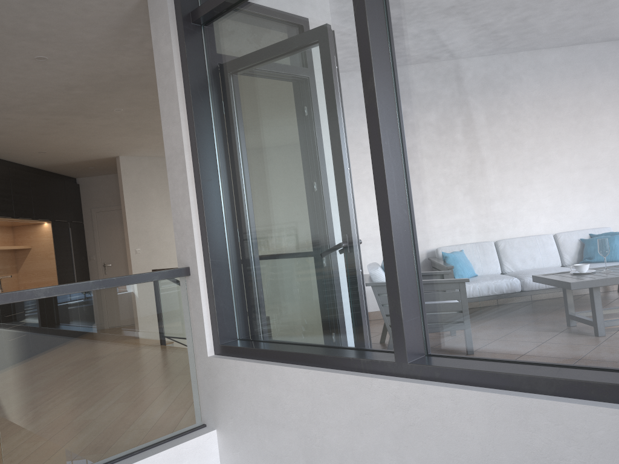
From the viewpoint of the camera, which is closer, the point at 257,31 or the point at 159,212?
the point at 257,31

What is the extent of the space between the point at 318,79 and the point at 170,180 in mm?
1121

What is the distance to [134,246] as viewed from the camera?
26.0ft

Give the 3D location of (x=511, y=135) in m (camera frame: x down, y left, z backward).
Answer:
(-0.33, -0.70, -1.84)

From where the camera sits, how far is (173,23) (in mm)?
2971

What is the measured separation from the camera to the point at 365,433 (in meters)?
2.18

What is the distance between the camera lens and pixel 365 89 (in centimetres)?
211

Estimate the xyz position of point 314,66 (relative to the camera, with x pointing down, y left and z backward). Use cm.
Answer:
(-76, -2, -246)

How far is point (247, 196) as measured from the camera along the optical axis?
2.86 m

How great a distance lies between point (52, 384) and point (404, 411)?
1.59 meters

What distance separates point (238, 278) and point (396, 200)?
1198 mm

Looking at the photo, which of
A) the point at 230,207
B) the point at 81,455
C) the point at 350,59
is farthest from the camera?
the point at 230,207

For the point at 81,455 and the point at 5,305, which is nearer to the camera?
the point at 5,305

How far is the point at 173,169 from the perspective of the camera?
3.04m

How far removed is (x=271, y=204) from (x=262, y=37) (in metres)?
0.84

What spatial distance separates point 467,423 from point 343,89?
1.44 m

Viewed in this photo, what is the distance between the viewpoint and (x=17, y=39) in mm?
3523

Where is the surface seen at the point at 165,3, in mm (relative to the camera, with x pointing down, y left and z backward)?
(-1266, 795, -2967)

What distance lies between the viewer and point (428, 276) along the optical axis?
2.12m

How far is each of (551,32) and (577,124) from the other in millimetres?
310

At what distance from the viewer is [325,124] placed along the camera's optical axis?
7.99ft

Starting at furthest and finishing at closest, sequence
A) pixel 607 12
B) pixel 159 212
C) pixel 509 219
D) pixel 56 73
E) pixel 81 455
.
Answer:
pixel 159 212
pixel 56 73
pixel 81 455
pixel 509 219
pixel 607 12

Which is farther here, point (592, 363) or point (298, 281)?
point (298, 281)
